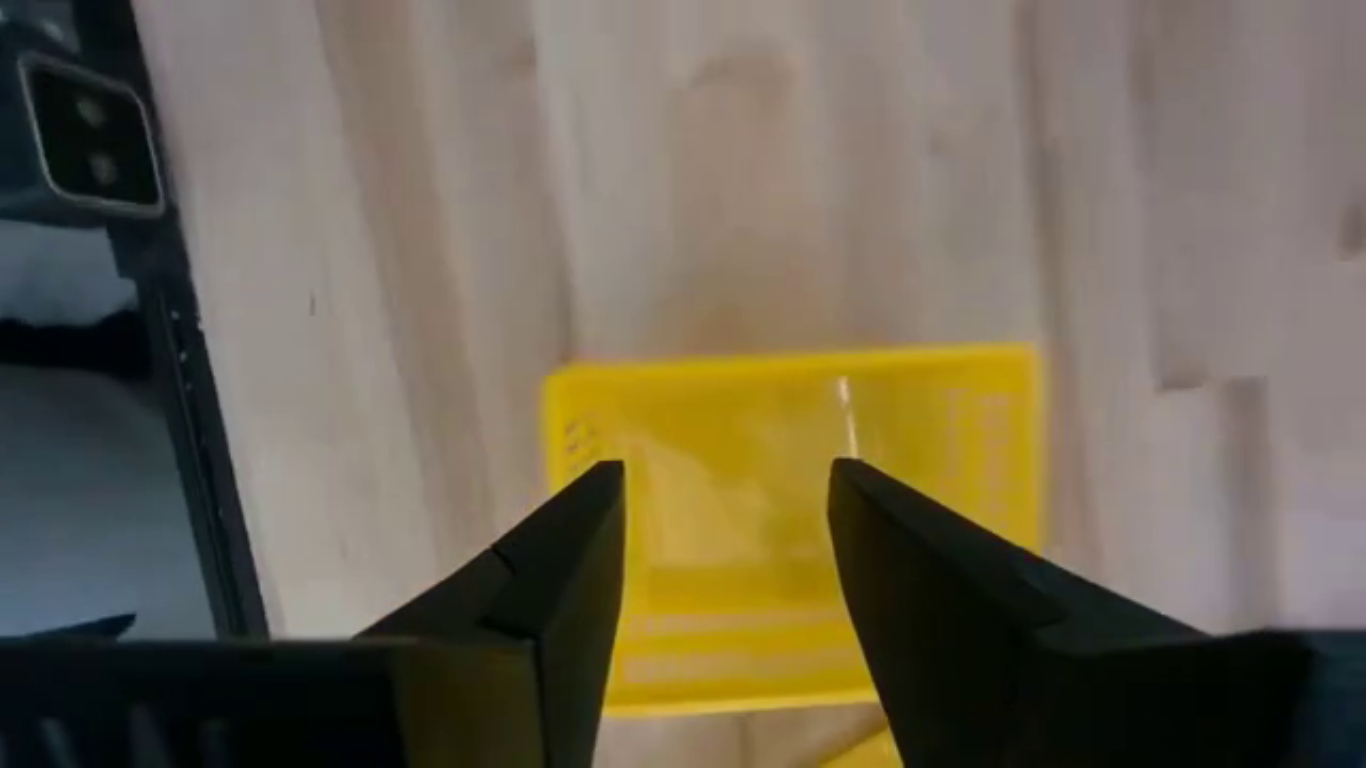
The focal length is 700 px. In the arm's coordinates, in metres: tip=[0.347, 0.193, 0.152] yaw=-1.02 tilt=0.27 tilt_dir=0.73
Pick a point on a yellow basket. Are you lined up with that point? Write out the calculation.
Yellow basket: at (728, 427)
Spot straight below the gripper: (728, 395)
Error right in the image ≈ 0.000 m
Error up in the image ≈ -0.013 m
Image right, in the arm's axes = (cos(yaw), sin(yaw)) = (cos(-1.02), sin(-1.02)) = (0.523, -0.852)
Image up, in the arm's axes = (-sin(yaw), cos(yaw)) = (0.852, 0.523)
Move = error right · image right + error up · image up = 0.000 · (0.523, -0.852) + (-0.013) · (0.852, 0.523) = (-0.011, -0.007) m
Goal = tip + move = (0.347, 0.193) + (-0.011, -0.007) = (0.336, 0.186) m
Length of the move = √((-0.011)² + (-0.007)²) = 0.013 m
Lined up (within 0.02 m)? 0.013 < 0.02, so yes
